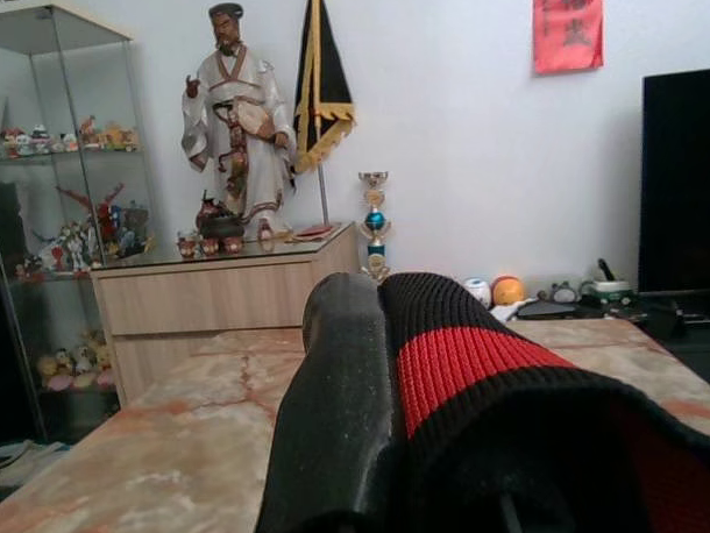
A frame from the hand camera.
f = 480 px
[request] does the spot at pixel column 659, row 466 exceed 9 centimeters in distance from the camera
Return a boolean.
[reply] false
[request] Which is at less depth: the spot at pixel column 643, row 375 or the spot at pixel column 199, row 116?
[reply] spot at pixel column 643, row 375
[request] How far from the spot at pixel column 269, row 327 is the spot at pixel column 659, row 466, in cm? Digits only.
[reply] 103.6
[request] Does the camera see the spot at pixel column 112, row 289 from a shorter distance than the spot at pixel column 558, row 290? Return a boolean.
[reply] true
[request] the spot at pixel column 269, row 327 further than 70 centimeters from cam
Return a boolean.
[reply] true
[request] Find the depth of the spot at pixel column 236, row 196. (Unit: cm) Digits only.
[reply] 141.4
